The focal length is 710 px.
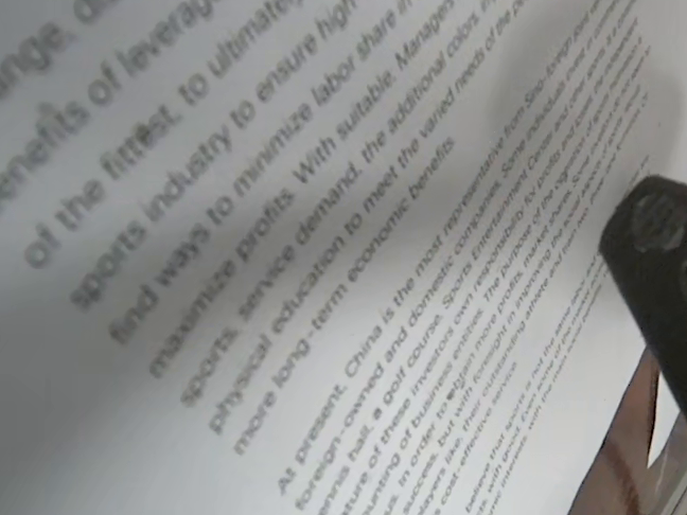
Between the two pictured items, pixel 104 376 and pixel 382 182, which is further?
pixel 382 182

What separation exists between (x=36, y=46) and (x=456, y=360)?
3.78 inches

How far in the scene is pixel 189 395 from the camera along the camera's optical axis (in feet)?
0.318

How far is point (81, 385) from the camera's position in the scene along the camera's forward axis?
0.281 feet

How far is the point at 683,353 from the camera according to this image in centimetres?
10.8

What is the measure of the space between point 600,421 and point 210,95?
191mm

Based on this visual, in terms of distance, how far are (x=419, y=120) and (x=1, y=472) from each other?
70 mm

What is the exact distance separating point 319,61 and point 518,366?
98 mm

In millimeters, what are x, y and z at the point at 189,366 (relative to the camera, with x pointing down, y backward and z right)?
(13, -96, -17)

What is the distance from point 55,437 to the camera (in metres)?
0.085

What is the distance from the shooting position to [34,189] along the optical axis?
0.252 feet

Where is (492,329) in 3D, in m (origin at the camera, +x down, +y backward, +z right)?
(0.015, -0.154, 0.034)

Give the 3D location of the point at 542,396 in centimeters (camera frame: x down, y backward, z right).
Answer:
(3.5, -18.7, 5.5)

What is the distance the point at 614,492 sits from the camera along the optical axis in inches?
10.71

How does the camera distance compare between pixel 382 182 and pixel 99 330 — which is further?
pixel 382 182

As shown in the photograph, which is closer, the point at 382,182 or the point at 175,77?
the point at 175,77

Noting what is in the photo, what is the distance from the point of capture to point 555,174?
0.523 feet

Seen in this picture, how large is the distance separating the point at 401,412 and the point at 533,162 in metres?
0.057

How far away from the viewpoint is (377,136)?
0.363ft

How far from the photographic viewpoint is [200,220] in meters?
0.091
